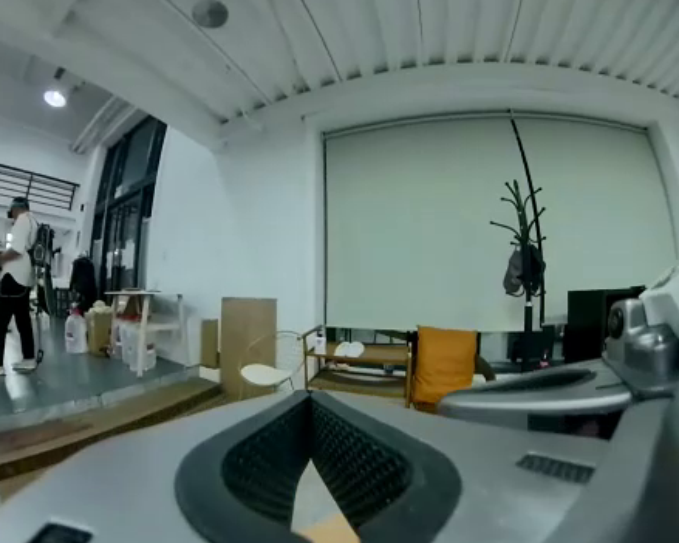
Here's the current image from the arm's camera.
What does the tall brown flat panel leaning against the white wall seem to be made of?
Cardboard or wood
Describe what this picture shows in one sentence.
A wide-angle view over a grey gripper shows a white-walled room with a large pale window blind, some furniture, and a person standing off to the left.
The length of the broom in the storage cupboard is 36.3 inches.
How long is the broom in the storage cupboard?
36.3 inches
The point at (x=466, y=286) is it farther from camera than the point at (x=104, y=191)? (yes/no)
No
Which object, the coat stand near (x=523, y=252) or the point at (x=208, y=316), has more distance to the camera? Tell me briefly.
Probably the point at (x=208, y=316).
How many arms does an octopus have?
Eight
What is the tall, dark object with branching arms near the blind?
It is a coat stand.
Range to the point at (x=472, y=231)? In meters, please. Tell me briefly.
That's 1.70 metres.
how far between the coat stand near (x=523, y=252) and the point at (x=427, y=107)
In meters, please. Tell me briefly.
About 1.43 metres, straight-line.
